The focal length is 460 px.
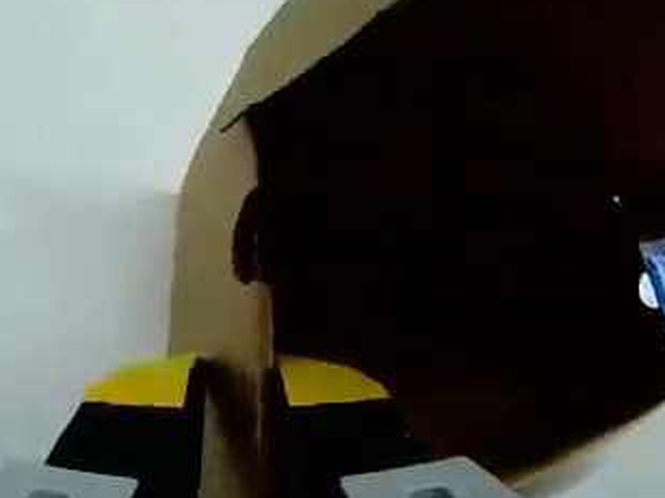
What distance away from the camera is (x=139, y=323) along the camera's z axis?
175 mm

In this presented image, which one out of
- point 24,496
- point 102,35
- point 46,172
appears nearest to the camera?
point 24,496

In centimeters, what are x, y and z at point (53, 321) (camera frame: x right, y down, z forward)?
(-10.6, 3.3, 15.4)

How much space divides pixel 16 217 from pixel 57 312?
4.7cm

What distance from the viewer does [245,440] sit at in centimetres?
9.9

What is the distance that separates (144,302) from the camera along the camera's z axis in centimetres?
18.0

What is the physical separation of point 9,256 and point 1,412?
2.58 inches

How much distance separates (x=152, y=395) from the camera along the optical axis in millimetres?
91

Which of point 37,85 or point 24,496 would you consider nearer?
point 24,496

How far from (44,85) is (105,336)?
0.464 feet

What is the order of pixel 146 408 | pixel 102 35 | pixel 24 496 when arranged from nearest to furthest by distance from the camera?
pixel 24 496, pixel 146 408, pixel 102 35

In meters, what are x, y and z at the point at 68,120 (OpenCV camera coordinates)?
(-0.133, -0.062, 0.196)

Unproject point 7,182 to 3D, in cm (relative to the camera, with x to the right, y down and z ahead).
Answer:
(-14.2, -2.4, 16.4)

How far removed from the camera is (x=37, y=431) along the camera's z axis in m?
0.13

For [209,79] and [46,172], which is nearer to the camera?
[46,172]

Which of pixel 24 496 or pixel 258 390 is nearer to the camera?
pixel 24 496

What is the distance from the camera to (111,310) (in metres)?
0.17

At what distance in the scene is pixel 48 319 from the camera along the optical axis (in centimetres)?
15.3

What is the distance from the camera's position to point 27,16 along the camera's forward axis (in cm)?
20.7

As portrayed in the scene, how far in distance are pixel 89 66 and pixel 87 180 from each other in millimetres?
83

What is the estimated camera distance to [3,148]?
0.555 feet

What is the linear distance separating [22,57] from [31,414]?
7.56 inches
